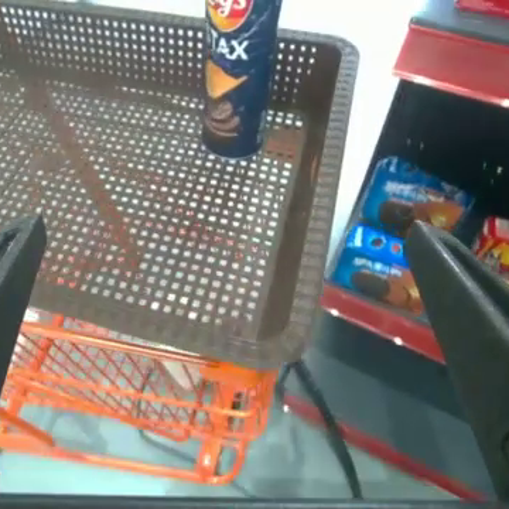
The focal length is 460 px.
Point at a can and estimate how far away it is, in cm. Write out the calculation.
Location: (233, 119)
Endpoints: (203, 77), (270, 79)
Apparent size = √((270 − 203)² + (79 − 77)²) = 67 px
True size ≈ 5.6 cm
Distance from the camera = focal length × true size ÷ apparent size = 460 × 5.6 ÷ 67 = 38.4 cm
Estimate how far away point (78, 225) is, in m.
0.432
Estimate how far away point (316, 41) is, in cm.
44.7
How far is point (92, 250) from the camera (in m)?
0.417
